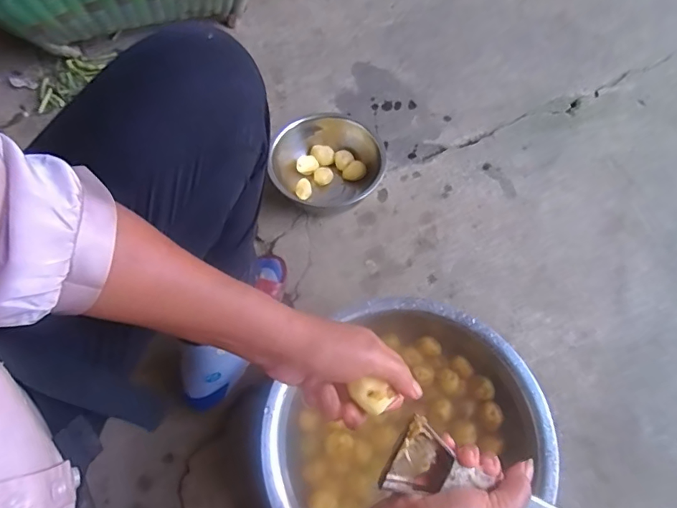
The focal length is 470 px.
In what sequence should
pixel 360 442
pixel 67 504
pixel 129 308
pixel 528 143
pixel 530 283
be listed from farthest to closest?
1. pixel 528 143
2. pixel 530 283
3. pixel 360 442
4. pixel 129 308
5. pixel 67 504

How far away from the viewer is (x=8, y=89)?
3.038 ft

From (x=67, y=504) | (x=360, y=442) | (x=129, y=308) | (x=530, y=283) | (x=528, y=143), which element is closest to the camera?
(x=67, y=504)

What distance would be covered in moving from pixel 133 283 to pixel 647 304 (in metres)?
0.768

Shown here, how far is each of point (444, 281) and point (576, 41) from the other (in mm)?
622

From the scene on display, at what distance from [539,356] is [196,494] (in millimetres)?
532

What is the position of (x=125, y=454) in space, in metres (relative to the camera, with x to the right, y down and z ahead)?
(-0.297, 0.280, 0.651)

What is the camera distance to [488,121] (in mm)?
891

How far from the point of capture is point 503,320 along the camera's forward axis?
73.3 cm

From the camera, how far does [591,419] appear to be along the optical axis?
0.679 meters

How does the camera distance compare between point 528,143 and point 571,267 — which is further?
point 528,143

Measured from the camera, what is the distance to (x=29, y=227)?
0.270m

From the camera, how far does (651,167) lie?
86.0cm

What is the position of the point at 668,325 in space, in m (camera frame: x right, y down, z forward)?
(0.511, 0.111, 0.737)

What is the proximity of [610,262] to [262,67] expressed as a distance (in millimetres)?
733

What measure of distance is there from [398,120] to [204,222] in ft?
1.950

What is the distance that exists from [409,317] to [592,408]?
30.8 cm

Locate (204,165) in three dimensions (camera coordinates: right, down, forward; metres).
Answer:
(-0.103, -0.068, 0.359)

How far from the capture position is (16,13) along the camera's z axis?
778 mm

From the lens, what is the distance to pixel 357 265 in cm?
75.0

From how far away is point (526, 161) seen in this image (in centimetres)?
85.1

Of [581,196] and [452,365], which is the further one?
[581,196]
